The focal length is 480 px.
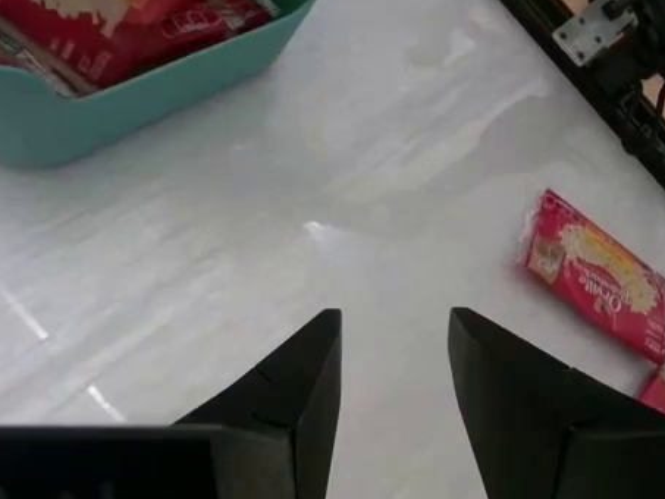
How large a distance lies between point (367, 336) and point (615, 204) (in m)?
0.332

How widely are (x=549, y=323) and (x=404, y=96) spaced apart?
23.7 centimetres

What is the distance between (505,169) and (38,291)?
382mm

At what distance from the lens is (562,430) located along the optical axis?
5.8 cm

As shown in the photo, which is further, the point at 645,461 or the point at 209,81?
the point at 209,81

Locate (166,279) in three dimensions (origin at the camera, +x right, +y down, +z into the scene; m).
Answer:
(-0.101, 0.018, 0.294)

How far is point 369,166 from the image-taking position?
0.386m

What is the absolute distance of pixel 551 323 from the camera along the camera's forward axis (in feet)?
1.298

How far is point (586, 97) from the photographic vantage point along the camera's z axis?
52.9 cm

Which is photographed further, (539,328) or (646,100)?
(646,100)

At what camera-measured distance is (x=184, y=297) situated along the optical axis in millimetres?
294

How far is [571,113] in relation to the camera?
1.673 ft

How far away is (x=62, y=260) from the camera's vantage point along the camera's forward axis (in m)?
0.277

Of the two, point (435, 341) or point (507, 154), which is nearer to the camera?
point (435, 341)

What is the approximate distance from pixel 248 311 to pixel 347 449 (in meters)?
0.106

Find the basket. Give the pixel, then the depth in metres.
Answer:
[59,119], 0.249 metres

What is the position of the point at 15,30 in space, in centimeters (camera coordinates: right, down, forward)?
(-16.5, -11.4, 25.4)

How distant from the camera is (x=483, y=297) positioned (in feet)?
1.246
